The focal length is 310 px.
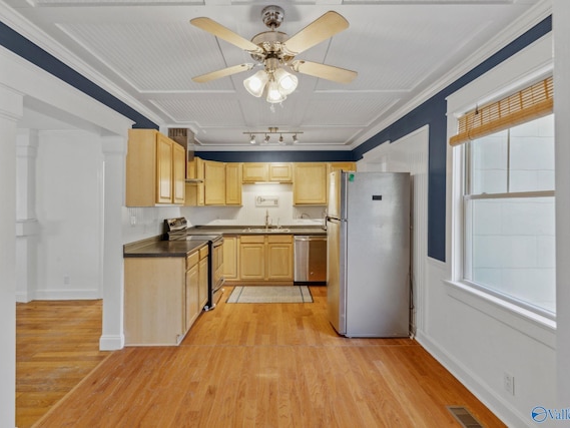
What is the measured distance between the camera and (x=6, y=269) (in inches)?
67.4

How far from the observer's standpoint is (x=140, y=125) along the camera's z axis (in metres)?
3.43

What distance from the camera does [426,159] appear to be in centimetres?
310

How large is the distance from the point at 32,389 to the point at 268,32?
2.99 metres

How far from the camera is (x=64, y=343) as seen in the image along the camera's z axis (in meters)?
3.02

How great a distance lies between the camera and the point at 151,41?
83.7 inches

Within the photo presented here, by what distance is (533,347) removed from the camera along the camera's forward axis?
185 cm

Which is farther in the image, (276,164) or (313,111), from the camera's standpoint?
(276,164)

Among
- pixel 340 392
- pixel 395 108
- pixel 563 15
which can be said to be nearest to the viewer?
pixel 563 15

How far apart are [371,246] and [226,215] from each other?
11.0ft

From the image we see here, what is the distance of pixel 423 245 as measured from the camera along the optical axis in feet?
10.4

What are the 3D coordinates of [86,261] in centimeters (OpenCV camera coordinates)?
(-284, 67, 435)

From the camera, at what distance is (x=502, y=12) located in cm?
183

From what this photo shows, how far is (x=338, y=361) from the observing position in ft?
9.18

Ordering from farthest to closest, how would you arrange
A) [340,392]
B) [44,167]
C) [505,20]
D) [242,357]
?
[44,167]
[242,357]
[340,392]
[505,20]

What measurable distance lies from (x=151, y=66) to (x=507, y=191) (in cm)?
280

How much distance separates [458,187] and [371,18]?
1481 millimetres

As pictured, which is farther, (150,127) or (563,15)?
(150,127)

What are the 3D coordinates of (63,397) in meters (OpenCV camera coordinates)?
(-1.60, 1.32, 2.18)

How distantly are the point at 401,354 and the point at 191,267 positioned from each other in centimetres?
224

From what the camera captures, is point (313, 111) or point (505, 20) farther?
point (313, 111)

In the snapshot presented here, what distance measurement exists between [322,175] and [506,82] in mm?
3790

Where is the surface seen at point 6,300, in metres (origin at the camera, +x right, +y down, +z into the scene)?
(-1.58, 0.49, 1.71)
